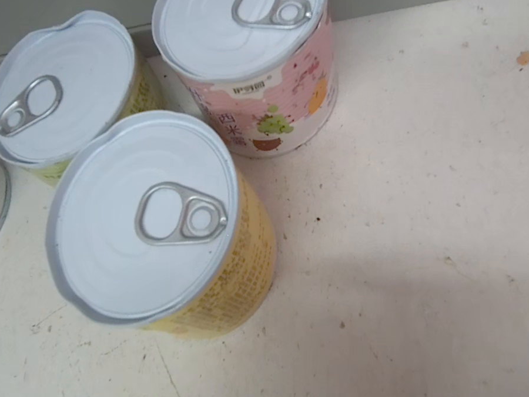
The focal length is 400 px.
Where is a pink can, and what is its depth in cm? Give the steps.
Position in the image: (241, 14)
Endpoints: (161, 53), (331, 36)
Size in pixels = √((331 - 161)² + (53 - 36)²) = 171 px
Real size ≈ 7.0 cm
Distance from the camera = focal length · real size / size in pixels = 400 · 7.0 / 171 = 16.4 cm
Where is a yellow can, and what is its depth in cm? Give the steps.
Position in the image: (159, 223)
Endpoints: (147, 328), (182, 114)
Size in pixels = √((182 - 147)² + (328 - 114)²) = 217 px
Real size ≈ 7.2 cm
Distance from the camera = focal length · real size / size in pixels = 400 · 7.2 / 217 = 13.3 cm
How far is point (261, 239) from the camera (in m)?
0.159
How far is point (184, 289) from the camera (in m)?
0.127
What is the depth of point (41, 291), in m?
0.212
